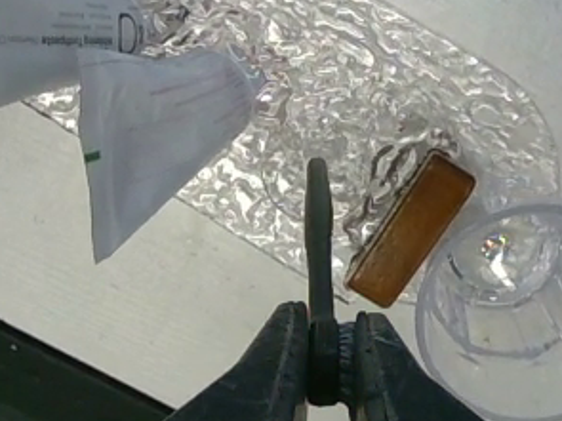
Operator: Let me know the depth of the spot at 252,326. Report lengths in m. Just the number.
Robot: 0.373
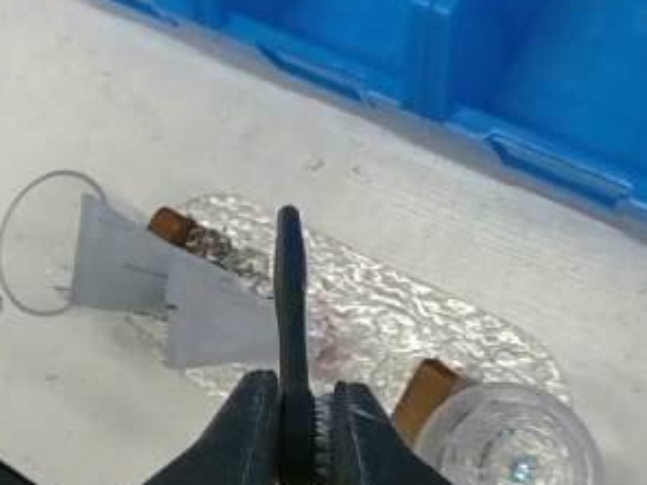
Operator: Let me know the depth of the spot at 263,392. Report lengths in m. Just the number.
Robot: 0.131
